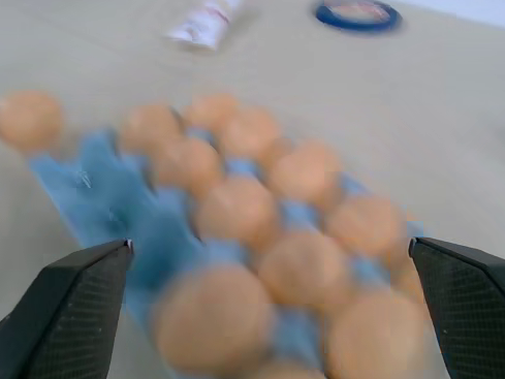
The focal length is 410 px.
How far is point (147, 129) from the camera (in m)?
0.26
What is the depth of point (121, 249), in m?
0.09
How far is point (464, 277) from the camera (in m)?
0.08
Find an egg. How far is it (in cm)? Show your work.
Position in the image: (213, 323)
Endpoints: (154, 321), (274, 321)
Apparent size = 274 − 154 = 120 px
Real size ≈ 4.9 cm
Distance = focal length × real size / apparent size = 410 × 4.9 / 120 = 16.7 cm
